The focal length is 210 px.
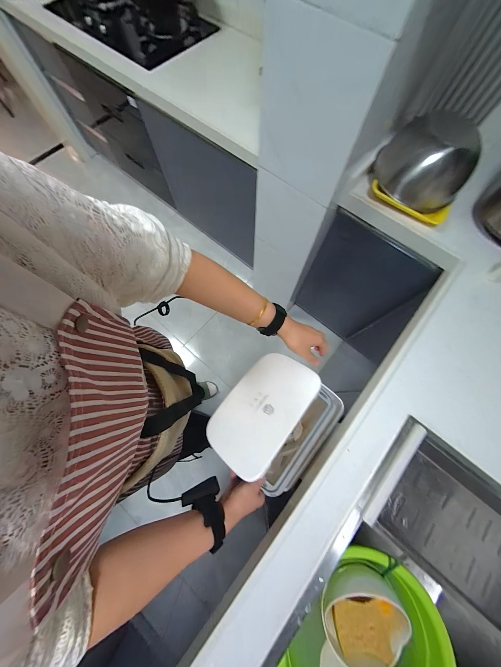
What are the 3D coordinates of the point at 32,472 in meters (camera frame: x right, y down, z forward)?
(-0.157, 0.100, 0.154)

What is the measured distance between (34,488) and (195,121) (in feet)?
3.624

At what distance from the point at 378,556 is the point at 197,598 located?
35.14 inches

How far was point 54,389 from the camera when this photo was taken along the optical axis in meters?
0.164

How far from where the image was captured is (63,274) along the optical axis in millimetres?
177

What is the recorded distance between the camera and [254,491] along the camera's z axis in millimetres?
400

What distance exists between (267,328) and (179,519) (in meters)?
0.345

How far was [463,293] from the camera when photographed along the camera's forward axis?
52.5 centimetres

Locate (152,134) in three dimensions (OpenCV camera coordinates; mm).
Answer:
(-513, -1047, 1122)

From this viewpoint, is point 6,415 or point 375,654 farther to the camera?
point 375,654

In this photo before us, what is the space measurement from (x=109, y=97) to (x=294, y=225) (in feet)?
3.907

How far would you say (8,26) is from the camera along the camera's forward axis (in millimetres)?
1182

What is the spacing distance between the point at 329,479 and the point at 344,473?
32mm

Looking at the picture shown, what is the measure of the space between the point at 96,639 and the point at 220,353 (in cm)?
112.0

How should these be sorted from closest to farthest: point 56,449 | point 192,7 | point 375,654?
1. point 56,449
2. point 375,654
3. point 192,7

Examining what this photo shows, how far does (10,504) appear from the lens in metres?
0.141

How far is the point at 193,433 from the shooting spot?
1034 millimetres

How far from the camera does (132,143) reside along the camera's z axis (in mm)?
1254

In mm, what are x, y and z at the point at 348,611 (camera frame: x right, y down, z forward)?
(193, 548, 421)

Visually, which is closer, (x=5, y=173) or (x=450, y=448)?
(x=5, y=173)

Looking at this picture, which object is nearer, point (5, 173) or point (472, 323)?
point (5, 173)

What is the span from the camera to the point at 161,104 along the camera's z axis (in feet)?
2.727

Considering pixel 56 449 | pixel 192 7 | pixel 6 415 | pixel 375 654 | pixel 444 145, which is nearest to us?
pixel 6 415
